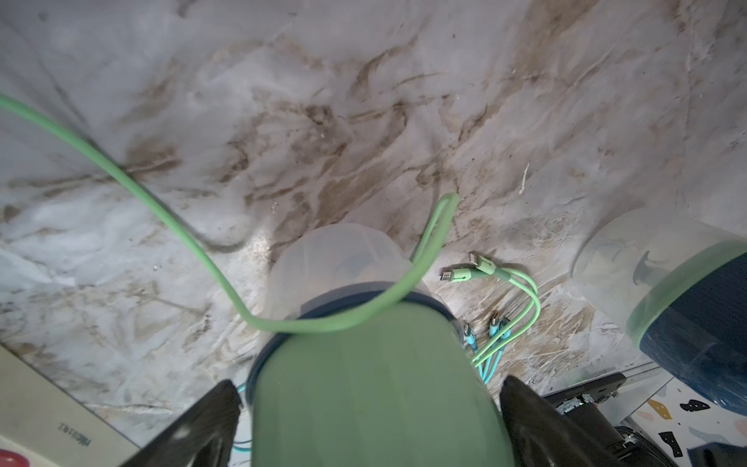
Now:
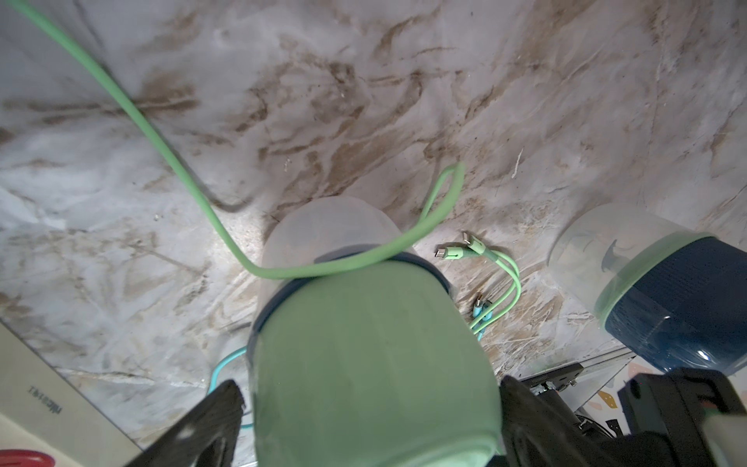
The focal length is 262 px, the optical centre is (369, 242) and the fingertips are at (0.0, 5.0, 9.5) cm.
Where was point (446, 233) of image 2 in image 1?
[450, 256]
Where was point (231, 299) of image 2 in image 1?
[235, 335]
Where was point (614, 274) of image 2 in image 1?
[648, 289]
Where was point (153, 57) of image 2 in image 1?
[133, 126]
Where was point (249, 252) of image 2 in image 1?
[247, 291]
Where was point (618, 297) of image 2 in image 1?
[652, 318]
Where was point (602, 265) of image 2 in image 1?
[634, 277]
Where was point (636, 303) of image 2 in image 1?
[674, 326]
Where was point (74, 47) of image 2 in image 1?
[61, 127]
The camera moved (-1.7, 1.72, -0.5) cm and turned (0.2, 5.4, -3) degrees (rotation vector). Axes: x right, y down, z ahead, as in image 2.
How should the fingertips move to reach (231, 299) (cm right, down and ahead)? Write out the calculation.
Same point in image 1: (235, 335)
Lens distortion: small
With the camera's turn undone = (235, 335) rotated by (-0.2, -5.4, 3) degrees = (197, 333)
Shift in x = 197 - 231 = -34 px
Pixels from centre = 197 - 369 = -172 px
Depth = (focal length * move right - pixels from centre * move ahead) / shift = (262 * (-1.7) - (-172) * (-0.5)) / (-34) = (-445.4 - 86) / (-34) = -531.4 / (-34) = 15.6 cm
Right of the camera ≈ -8.2 cm
Down from the camera ≈ 3.2 cm
Offset = (right, down, depth) - fingertips = (-8.2, 3.2, 15.6) - (0.0, 5.0, 9.5) = (-8.2, -1.8, 6.1) cm
Would the fingertips close on that exact spot? no
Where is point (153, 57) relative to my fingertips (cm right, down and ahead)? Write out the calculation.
Same point in image 1: (133, 126)
Lens distortion: small
With the camera's turn undone = (133, 126) rotated by (-0.2, -5.4, 3) degrees = (92, 102)
Shift in x = 92 - 153 = -61 px
Pixels from centre = 92 - 369 = -277 px
Depth = (focal length * move right - pixels from centre * move ahead) / shift = (262 * (-1.7) - (-277) * (-0.5)) / (-61) = (-445.4 - 138.5) / (-61) = -583.9 / (-61) = 9.6 cm
Right of the camera ≈ -7.8 cm
Down from the camera ≈ -6.3 cm
Offset = (right, down, depth) - fingertips = (-7.8, -6.3, 9.6) - (0.0, 5.0, 9.5) = (-7.8, -11.3, 0.1) cm
Would the fingertips close on that exact spot? no
